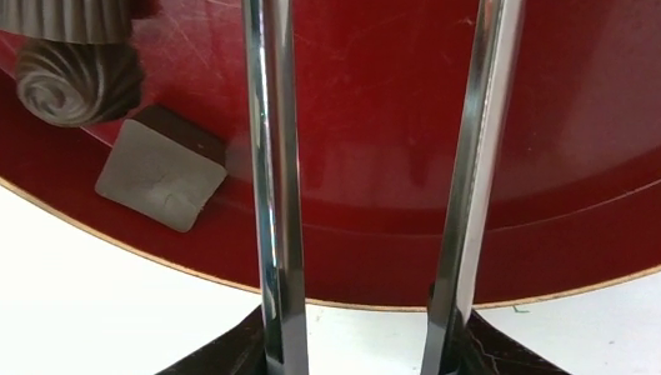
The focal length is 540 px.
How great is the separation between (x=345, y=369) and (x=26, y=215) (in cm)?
12.9

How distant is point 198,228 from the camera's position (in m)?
0.161

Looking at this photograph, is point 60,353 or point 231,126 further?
point 60,353

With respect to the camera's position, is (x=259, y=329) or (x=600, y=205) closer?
(x=259, y=329)

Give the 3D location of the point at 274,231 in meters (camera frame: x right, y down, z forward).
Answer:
(-0.009, 0.007, 0.090)

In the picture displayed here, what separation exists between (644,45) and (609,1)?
0.016 m

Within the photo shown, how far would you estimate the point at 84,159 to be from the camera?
0.507 ft

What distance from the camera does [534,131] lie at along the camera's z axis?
0.153 meters

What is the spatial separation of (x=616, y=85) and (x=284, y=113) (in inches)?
4.14

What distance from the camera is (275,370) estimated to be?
0.097 meters

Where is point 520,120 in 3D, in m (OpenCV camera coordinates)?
(0.054, -0.019, 0.151)

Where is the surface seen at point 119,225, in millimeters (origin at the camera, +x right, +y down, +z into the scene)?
(-57, 11, 151)

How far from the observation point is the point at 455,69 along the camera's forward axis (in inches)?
5.67

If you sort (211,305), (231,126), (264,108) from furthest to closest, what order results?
(211,305), (231,126), (264,108)

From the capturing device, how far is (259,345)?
98mm

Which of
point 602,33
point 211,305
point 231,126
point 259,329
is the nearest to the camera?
point 259,329

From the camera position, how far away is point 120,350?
0.718 feet

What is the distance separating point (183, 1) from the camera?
0.139 meters

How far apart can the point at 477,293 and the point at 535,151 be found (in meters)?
0.045

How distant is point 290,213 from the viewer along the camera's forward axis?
0.090m

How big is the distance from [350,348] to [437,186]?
0.083m

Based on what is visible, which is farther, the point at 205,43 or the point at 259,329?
the point at 205,43

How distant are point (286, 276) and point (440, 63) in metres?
0.078
